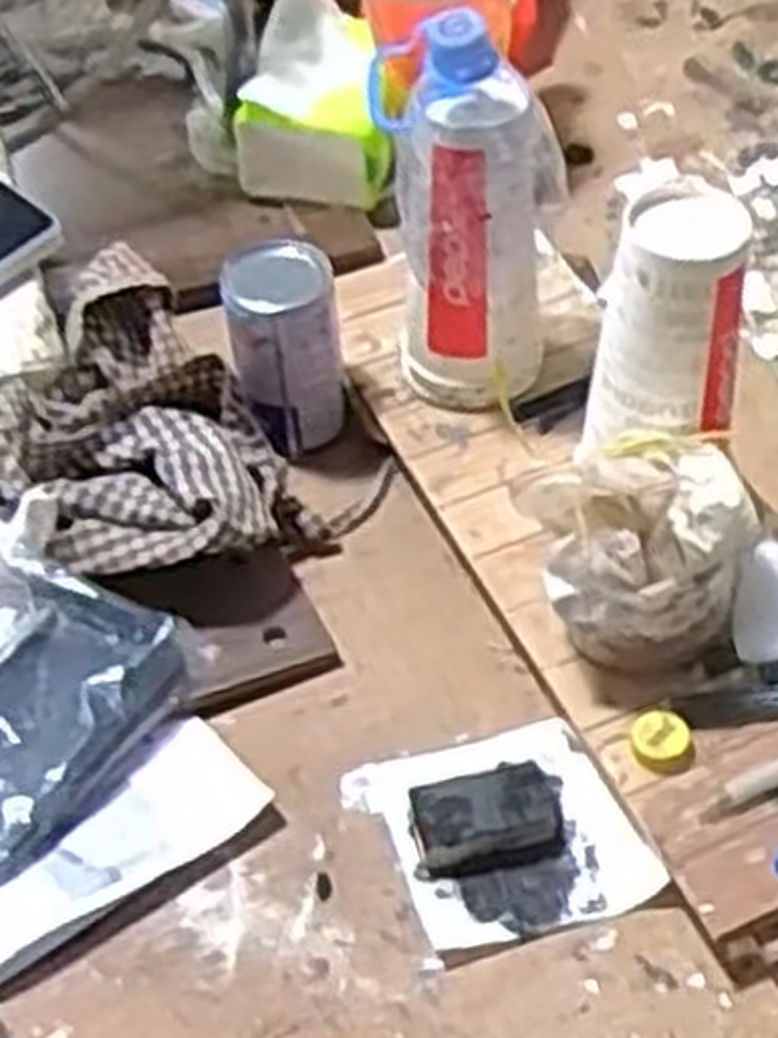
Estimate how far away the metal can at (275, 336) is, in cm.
90.4
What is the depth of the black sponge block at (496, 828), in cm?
76.8
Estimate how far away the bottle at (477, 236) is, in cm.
85.6
